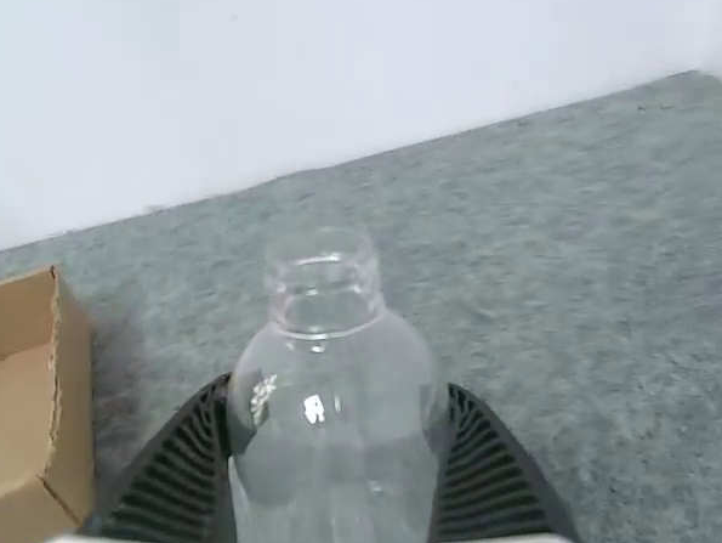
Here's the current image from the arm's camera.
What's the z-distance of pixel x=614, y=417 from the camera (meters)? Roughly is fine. ~0.26 meters
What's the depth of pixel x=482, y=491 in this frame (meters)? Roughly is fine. ~0.09 meters
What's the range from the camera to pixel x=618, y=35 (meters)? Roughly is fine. ~0.49 meters
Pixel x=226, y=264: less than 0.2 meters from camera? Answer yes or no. no
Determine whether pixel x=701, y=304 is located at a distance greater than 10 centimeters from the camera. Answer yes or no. yes
